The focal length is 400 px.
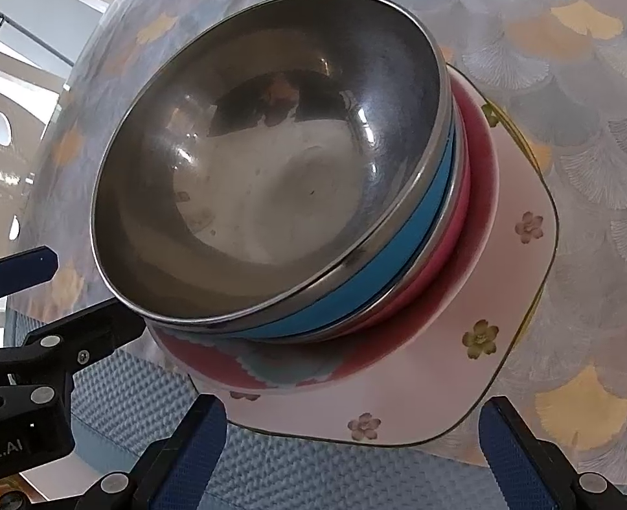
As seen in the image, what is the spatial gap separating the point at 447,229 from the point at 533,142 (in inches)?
5.33

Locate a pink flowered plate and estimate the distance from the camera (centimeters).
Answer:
(480, 349), 14.7 centimeters

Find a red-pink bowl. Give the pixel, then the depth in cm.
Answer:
(453,265), 12.0 cm

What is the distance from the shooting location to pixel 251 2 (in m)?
0.299

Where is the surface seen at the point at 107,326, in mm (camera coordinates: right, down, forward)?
(-74, 23, 128)

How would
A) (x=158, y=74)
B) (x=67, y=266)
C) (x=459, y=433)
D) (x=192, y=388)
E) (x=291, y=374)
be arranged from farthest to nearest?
1. (x=67, y=266)
2. (x=192, y=388)
3. (x=459, y=433)
4. (x=158, y=74)
5. (x=291, y=374)

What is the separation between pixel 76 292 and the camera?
0.288 meters

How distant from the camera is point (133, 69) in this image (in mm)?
332

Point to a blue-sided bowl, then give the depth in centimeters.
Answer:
(377, 284), 9.9 centimeters

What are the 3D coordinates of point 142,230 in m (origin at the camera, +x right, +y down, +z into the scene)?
(-0.058, -0.009, 0.127)

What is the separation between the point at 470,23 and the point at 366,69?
17.4 cm

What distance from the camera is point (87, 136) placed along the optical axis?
33.1 centimetres

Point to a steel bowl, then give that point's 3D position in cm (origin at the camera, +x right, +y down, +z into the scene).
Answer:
[273, 174], at (-1.5, -2.9, 14.3)

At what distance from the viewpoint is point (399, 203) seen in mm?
81

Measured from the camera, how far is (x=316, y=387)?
111 millimetres

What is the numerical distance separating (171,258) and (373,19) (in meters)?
0.098

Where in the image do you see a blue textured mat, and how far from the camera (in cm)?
[409, 505], 17.7 cm

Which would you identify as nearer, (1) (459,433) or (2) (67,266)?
(1) (459,433)

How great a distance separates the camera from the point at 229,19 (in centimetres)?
13.1

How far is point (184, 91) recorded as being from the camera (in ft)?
0.461

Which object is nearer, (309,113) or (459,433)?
(309,113)

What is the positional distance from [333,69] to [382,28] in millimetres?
25
